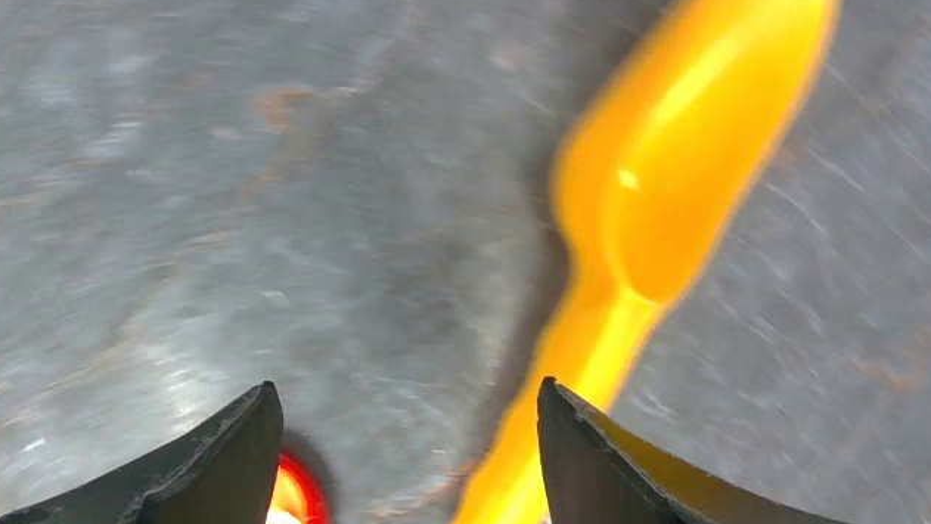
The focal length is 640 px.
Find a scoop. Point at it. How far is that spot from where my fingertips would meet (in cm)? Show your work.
Where the fingertips would meet: at (409, 397), depth ≈ 15.0 cm
Scoop: at (673, 139), depth ≈ 18.8 cm
Forward = object depth - fingertip depth = 18.8 - 15.0 = 3.8 cm
Right of the fingertips ≈ 7.8 cm
Down from the fingertips ≈ -7.2 cm
Total distance = sqrt(forward^2 + right^2 + down^2) = sqrt(3.8^2 + 7.8^2 + (-7.2)^2) = 11.3 cm
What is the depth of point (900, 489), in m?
0.250
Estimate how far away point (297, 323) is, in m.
0.231
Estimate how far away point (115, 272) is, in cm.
22.5
